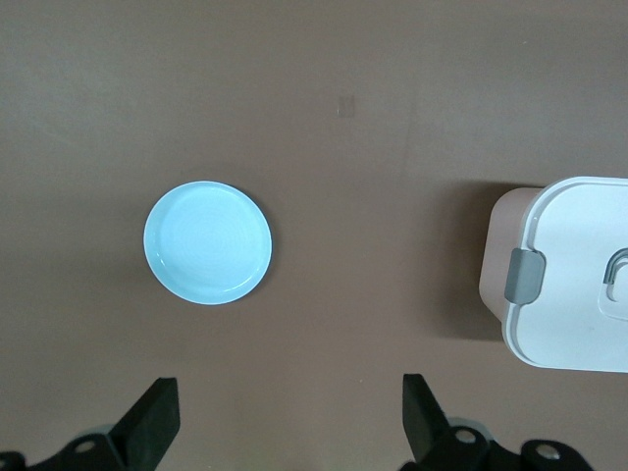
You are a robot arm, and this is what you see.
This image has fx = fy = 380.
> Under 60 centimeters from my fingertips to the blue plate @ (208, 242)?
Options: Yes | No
Yes
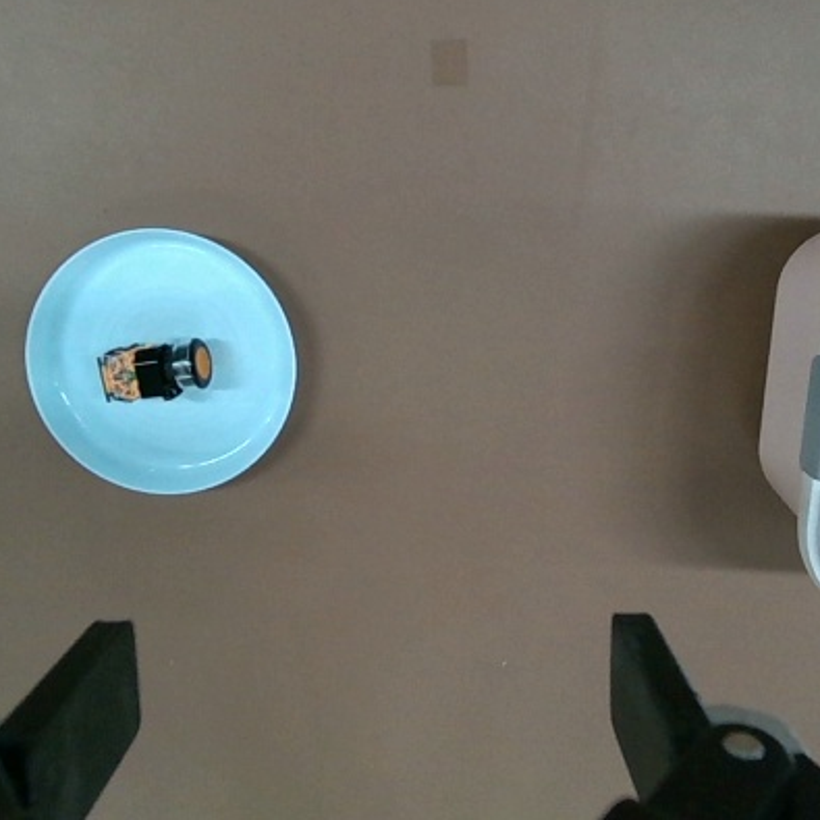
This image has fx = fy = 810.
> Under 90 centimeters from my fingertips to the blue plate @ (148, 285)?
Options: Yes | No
Yes
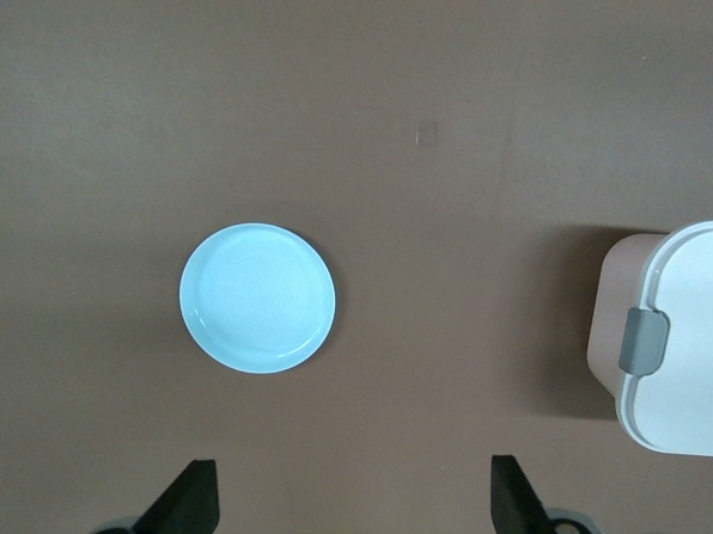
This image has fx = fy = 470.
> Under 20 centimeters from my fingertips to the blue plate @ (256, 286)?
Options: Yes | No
No
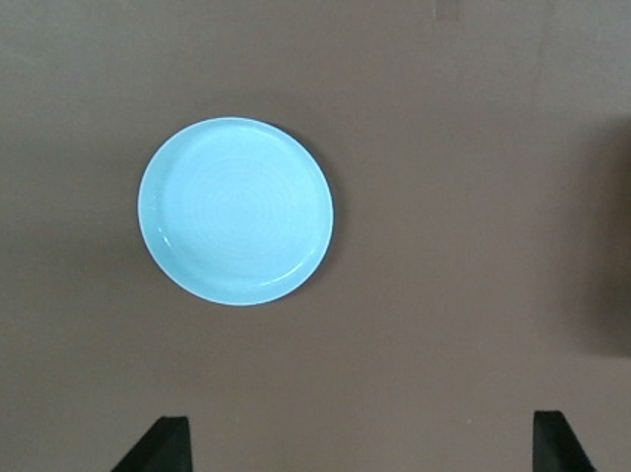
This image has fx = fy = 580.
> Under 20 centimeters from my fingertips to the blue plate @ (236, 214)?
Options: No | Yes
No
